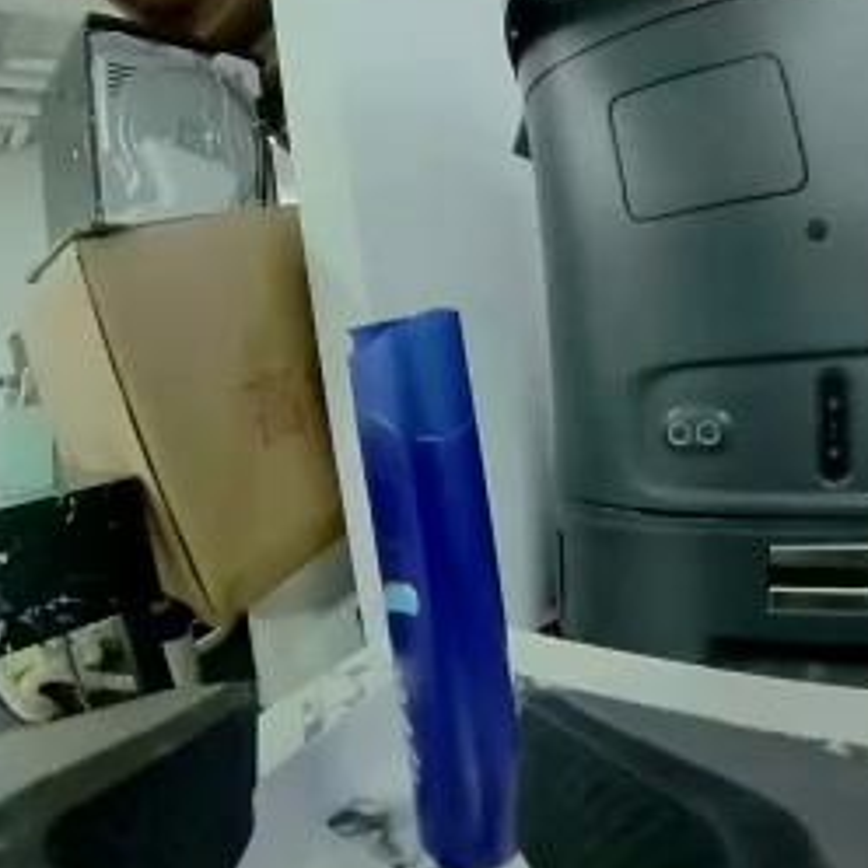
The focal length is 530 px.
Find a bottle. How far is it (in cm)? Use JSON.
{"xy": [411, 369], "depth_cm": 12.7}
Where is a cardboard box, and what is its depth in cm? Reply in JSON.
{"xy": [169, 337], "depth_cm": 54.5}
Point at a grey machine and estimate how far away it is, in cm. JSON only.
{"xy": [792, 117], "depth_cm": 31.9}
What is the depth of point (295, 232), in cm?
64.5
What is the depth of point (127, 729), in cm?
6.8
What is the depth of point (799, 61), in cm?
30.2
